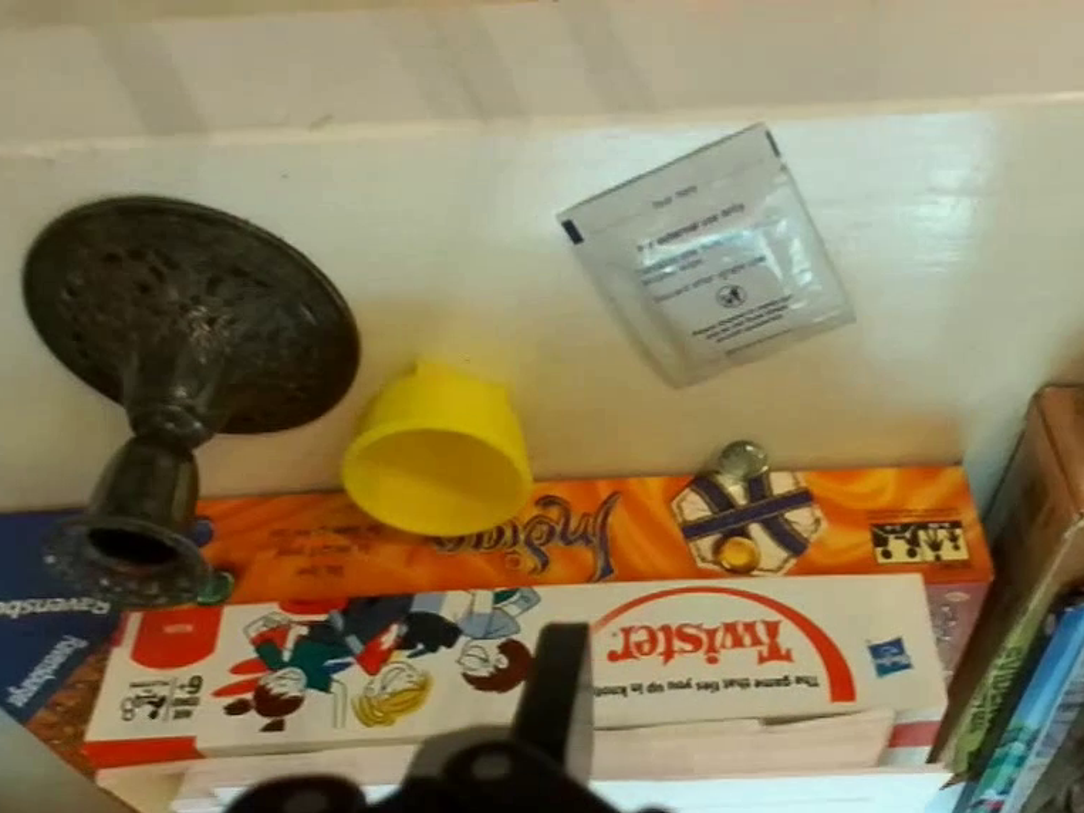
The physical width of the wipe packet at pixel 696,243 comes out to 63 millimetres.
